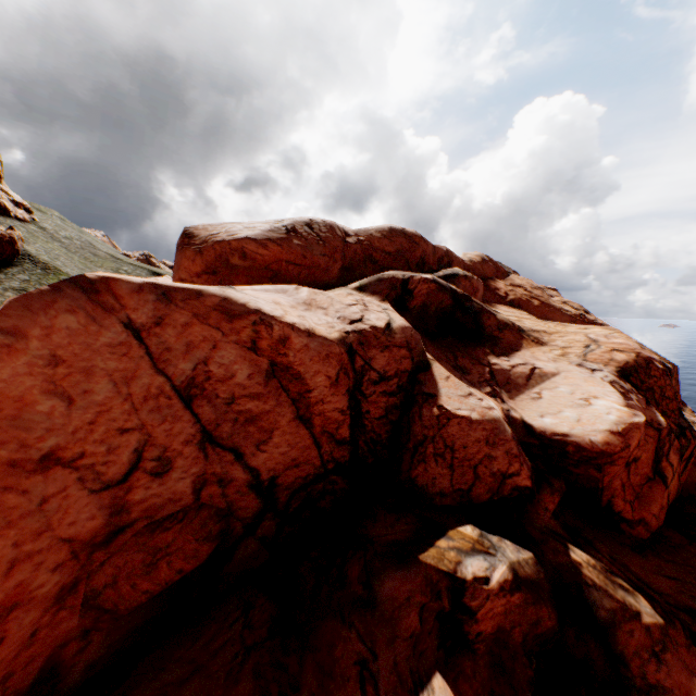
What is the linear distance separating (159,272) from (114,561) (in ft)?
236

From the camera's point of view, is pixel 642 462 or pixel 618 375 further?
pixel 618 375

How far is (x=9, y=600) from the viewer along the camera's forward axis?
8.45 metres

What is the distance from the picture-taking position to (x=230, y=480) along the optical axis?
13.2 m

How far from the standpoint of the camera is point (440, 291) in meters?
21.6

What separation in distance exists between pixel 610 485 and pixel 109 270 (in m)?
74.5

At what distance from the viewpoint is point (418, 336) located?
704 inches

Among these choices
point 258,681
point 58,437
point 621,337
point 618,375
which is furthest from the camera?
point 621,337

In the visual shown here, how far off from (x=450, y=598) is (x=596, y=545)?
25.6 feet

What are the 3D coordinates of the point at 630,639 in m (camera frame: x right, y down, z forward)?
(8.99, 9.30, 11.09)

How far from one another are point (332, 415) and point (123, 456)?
7.63 m

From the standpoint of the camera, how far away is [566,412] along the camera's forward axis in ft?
53.4

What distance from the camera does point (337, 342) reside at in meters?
15.5

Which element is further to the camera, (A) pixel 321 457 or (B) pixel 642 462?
(B) pixel 642 462

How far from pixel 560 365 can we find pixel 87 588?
2265cm

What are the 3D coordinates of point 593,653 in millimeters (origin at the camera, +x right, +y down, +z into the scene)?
(7614, 9471, 10805)

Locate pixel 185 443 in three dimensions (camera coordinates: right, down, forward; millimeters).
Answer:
(-5657, 3311, 12109)

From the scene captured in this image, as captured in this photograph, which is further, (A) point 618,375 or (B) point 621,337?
(B) point 621,337

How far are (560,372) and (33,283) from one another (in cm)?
5307

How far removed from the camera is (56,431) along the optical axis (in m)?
9.62

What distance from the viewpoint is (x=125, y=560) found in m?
10.5

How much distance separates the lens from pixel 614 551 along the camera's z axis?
1445cm

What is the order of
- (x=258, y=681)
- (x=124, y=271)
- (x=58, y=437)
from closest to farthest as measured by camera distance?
(x=258, y=681) < (x=58, y=437) < (x=124, y=271)
